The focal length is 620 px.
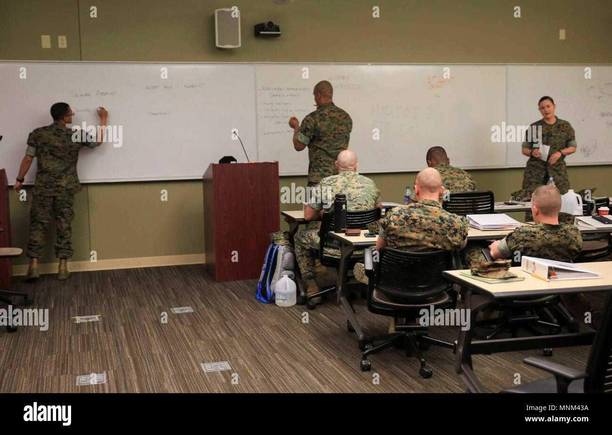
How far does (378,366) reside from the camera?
12.1 ft

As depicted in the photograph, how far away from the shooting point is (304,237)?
5039 mm

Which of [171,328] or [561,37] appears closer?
[171,328]

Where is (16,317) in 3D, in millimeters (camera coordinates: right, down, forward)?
(-2126, 737, 4566)

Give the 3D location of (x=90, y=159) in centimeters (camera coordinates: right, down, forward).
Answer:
(-220, -60, 634)

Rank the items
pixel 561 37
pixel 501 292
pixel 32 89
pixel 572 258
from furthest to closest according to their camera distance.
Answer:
pixel 561 37 → pixel 32 89 → pixel 572 258 → pixel 501 292

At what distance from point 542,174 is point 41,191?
17.0 ft

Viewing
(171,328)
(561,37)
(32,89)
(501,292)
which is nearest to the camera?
(501,292)

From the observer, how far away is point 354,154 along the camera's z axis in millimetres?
4703

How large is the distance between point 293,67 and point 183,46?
1182 mm

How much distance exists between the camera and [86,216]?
643cm

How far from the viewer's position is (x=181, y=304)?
514cm

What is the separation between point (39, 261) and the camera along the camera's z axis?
6.31 metres

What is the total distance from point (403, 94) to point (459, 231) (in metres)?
4.03

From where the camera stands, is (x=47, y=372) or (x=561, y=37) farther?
(x=561, y=37)

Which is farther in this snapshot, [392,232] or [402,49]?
[402,49]

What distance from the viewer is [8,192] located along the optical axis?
613 cm

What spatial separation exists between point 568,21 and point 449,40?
5.33 feet

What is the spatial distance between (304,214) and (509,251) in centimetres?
177

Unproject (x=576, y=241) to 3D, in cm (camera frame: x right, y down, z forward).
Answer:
(142, 13, 326)

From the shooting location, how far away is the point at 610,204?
5277mm

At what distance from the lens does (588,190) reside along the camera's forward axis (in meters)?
5.29
